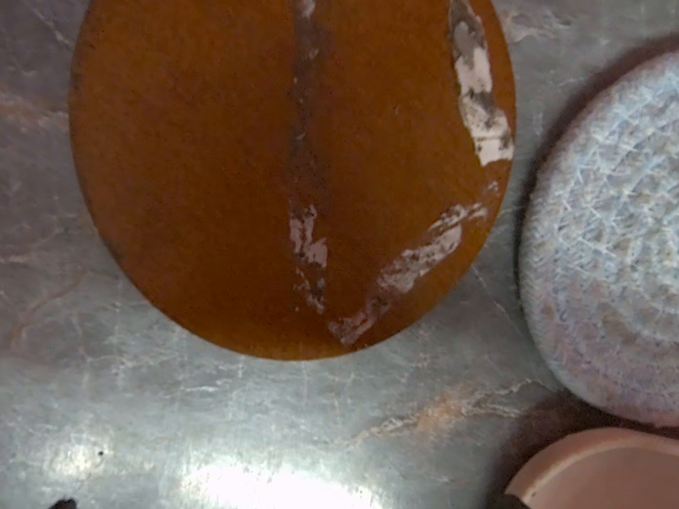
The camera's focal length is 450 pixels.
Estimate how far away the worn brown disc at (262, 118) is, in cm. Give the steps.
Actual span ~ 11.0 cm
Edge pixels: (70, 118), (516, 118)
Apparent span = 516 - 70 = 446 px
Depth = focal length * actual span / apparent span = 450 * 11.0 / 446 = 11.1 cm
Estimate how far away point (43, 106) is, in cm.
11.3
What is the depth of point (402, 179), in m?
0.11
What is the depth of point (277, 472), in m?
0.14
